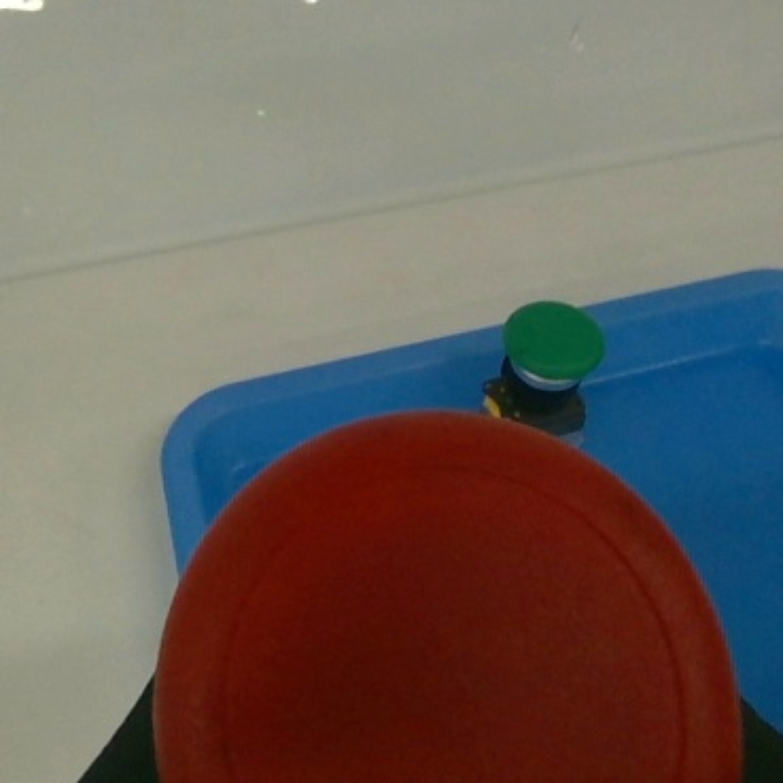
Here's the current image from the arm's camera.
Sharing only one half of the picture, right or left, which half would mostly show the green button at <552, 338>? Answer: Right.
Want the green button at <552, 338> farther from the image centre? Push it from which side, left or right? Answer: Left.
